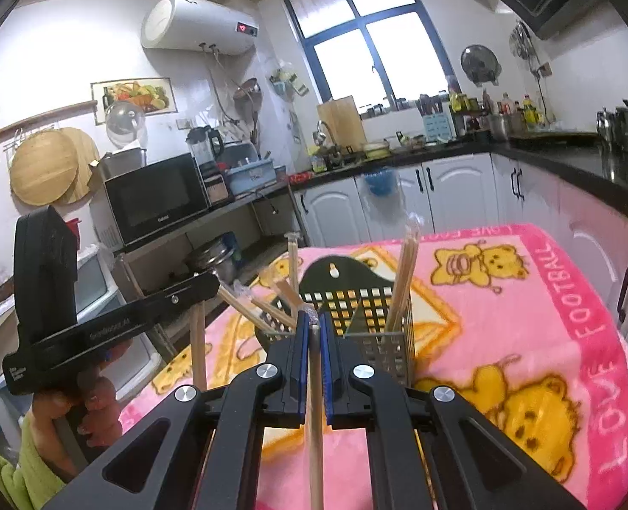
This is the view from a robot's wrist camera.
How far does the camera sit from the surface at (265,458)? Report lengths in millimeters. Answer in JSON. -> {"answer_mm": 227}
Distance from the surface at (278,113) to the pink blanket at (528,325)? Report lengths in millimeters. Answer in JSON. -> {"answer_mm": 2034}
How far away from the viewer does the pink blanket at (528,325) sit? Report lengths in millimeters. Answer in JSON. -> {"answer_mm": 265}
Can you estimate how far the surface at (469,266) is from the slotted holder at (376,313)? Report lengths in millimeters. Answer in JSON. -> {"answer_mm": 293}
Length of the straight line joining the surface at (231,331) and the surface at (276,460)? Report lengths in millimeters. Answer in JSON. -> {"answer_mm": 338}
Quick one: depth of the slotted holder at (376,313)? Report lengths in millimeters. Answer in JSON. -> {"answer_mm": 308}
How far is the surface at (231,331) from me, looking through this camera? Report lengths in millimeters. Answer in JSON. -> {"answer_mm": 527}
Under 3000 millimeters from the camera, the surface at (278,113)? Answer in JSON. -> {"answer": true}
